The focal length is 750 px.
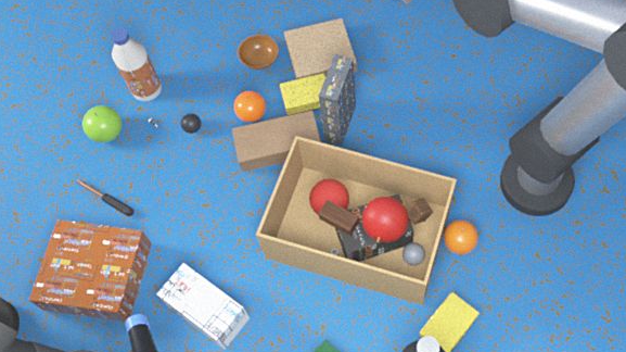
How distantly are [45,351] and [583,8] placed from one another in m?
0.760

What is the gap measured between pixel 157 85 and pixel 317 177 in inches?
15.20

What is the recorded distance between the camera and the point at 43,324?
138.6cm

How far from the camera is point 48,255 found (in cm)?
137.1

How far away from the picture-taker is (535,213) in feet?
4.520

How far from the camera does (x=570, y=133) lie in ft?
3.709

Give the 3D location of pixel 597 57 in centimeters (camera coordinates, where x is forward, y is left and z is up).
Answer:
(153.3, -59.6, 24.9)

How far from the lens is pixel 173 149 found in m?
1.518

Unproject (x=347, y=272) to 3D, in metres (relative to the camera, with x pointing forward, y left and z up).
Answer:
(1.310, -0.061, -0.166)

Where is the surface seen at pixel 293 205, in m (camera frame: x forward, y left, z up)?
(1.441, 0.036, -0.056)

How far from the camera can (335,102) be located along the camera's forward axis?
1.346 meters

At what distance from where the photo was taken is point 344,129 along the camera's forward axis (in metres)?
1.473

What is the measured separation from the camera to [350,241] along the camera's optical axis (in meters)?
1.330

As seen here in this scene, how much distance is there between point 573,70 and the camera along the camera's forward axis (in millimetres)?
1524
